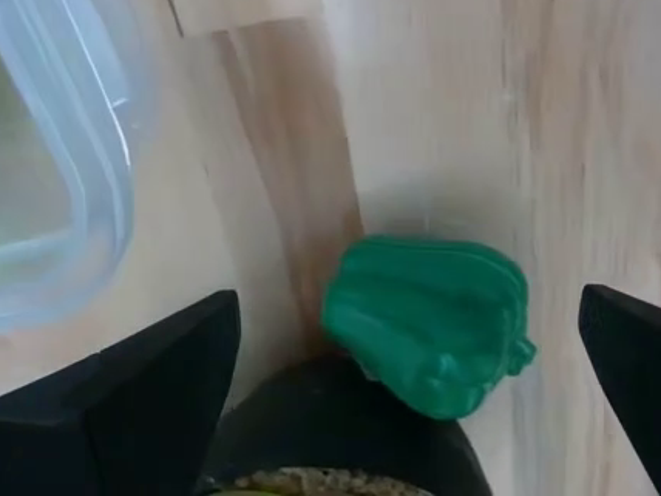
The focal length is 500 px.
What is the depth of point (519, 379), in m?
0.181
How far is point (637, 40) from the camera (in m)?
0.126
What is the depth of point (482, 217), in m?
0.151
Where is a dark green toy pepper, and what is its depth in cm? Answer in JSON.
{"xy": [431, 323], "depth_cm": 12.5}
